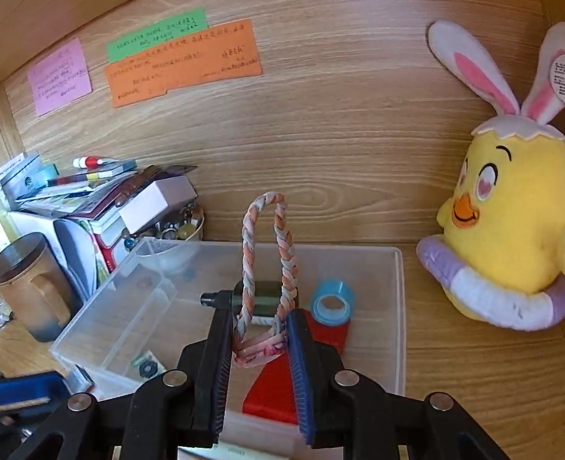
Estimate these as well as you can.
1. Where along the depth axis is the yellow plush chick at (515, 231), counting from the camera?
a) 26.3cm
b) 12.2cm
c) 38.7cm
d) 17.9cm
d)
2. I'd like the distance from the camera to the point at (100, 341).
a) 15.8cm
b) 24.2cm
b)
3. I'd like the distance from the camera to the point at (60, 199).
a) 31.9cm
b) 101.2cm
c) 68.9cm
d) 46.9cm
a)
